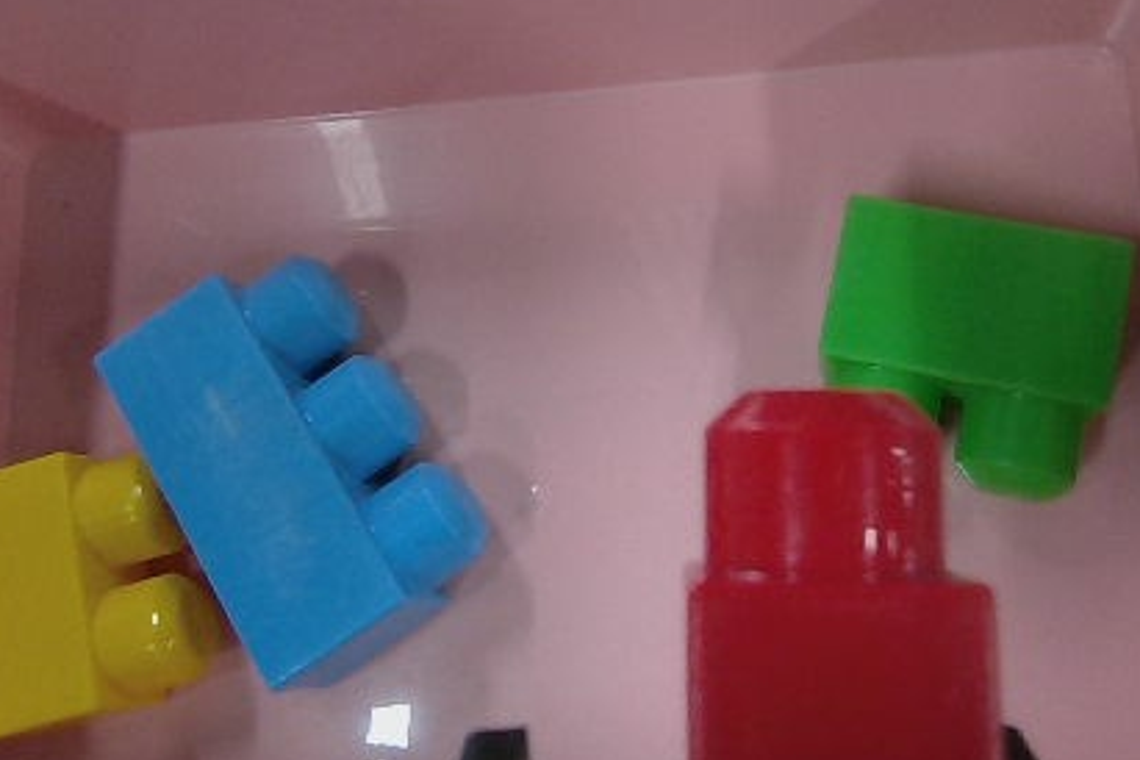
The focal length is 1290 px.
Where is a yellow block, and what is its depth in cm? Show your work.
Pixel: (59, 631)
Edges: (36, 459), (96, 712)
Size in the image = sqrt((96 - 36)^2 + (712 - 459)^2) = 260 px
Actual size ≈ 6.3 cm
Depth = focal length * actual size / size in the image = 1290 * 6.3 / 260 = 31.3 cm
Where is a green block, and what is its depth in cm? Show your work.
Pixel: (994, 317)
Edges: (826, 326), (1113, 374)
Size in the image = sqrt((1113 - 826)^2 + (374 - 326)^2) = 291 px
Actual size ≈ 6.1 cm
Depth = focal length * actual size / size in the image = 1290 * 6.1 / 291 = 27.0 cm
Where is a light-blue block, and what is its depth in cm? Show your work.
Pixel: (267, 436)
Edges: (188, 295), (398, 635)
Size in the image = sqrt((398 - 188)^2 + (635 - 295)^2) = 400 px
Actual size ≈ 9.7 cm
Depth = focal length * actual size / size in the image = 1290 * 9.7 / 400 = 31.3 cm
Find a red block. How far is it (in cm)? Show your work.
Pixel: (847, 750)
Edges: (692, 685), (994, 679)
Size in the image = sqrt((994 - 692)^2 + (685 - 679)^2) = 302 px
Actual size ≈ 3.2 cm
Depth = focal length * actual size / size in the image = 1290 * 3.2 / 302 = 13.7 cm
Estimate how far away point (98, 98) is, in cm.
34.8
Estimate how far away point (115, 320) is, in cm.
35.6
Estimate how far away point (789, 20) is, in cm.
31.4
